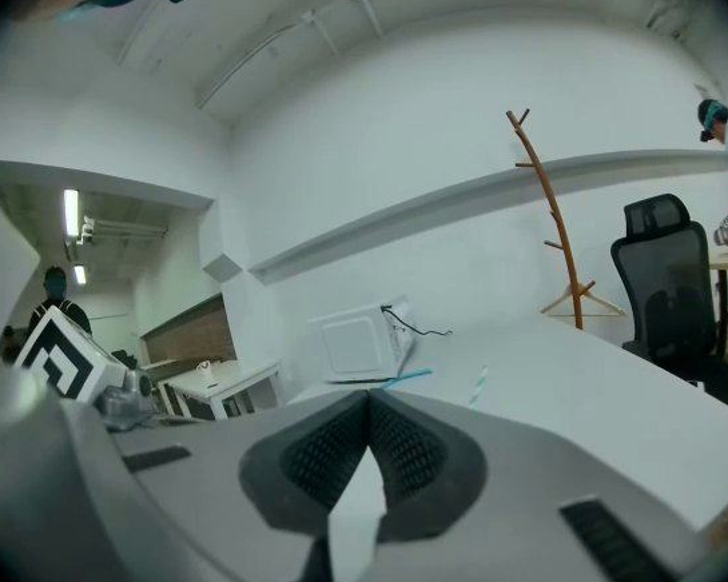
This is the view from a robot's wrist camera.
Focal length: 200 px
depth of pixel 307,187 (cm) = 123.4
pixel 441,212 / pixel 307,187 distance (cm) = 87.1
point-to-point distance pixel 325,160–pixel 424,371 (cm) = 133.4
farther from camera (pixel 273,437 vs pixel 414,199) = pixel 414,199
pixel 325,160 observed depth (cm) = 117.8
